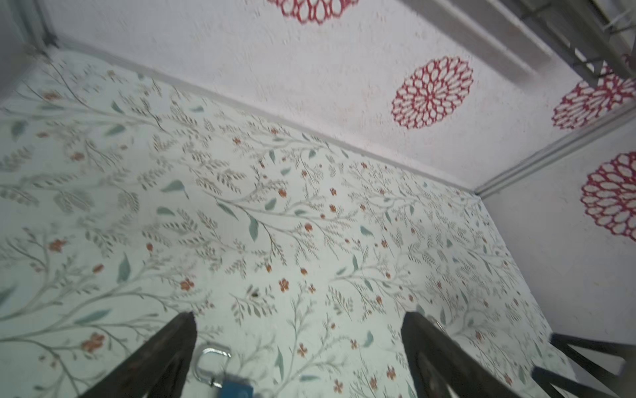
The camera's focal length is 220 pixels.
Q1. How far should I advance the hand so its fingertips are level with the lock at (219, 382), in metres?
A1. 0.071 metres

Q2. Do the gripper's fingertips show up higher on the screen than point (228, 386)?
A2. yes

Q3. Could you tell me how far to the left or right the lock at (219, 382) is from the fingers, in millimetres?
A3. 84 millimetres to the left

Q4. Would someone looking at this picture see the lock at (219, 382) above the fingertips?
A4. no

